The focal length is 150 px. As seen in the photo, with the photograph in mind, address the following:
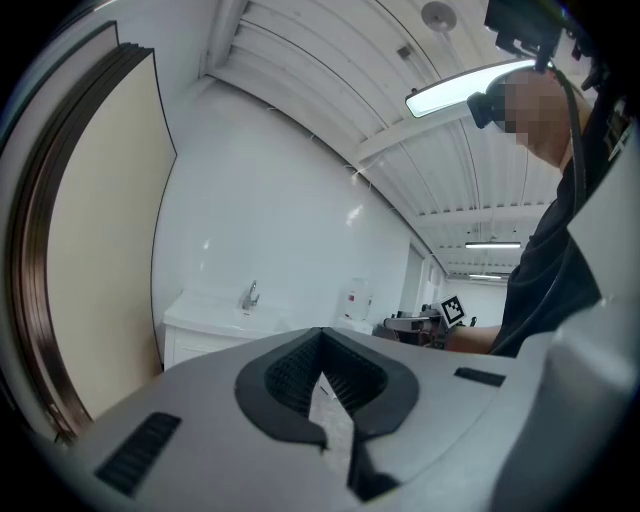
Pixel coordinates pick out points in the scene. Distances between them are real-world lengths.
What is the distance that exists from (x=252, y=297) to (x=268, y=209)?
0.81 m

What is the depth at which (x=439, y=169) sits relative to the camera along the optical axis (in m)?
1.53

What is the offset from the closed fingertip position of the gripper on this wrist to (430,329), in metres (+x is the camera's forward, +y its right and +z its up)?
(0.204, 0.273, -0.135)

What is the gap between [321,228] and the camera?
5.446ft

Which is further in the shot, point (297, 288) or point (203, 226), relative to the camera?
point (297, 288)

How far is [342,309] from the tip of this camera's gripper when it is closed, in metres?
1.89

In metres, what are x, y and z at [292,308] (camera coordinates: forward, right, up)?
(1.458, -0.284, -0.531)

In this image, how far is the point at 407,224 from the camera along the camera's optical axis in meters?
3.00

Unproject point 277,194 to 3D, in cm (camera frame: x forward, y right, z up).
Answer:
(135.5, -41.4, 59.0)

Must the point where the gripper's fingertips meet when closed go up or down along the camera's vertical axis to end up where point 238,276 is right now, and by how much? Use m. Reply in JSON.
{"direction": "down", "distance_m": 0.119}

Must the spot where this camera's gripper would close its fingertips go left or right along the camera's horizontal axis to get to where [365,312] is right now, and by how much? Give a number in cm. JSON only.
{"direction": "right", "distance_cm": 46.7}

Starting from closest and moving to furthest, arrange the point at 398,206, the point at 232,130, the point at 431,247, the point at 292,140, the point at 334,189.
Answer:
1. the point at 232,130
2. the point at 292,140
3. the point at 334,189
4. the point at 398,206
5. the point at 431,247

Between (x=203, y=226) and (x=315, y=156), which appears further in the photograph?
(x=315, y=156)

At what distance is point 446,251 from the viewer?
362.6 centimetres

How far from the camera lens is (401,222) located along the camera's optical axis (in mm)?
2813

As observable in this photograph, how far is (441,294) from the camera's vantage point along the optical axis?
448.3 cm

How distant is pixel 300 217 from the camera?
150.3 centimetres

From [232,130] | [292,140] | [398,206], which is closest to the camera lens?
[232,130]

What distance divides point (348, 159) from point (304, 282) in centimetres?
161.2

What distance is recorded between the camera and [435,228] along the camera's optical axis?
9.705 ft

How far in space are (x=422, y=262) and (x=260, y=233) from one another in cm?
446.8

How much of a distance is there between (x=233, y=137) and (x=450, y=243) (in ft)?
16.22

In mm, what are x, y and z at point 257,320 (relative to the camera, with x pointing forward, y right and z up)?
(1095, -503, -515)

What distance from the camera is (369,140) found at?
150.4 centimetres

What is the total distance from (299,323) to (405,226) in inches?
111.12

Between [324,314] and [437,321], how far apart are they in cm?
149.9

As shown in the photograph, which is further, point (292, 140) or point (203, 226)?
point (292, 140)
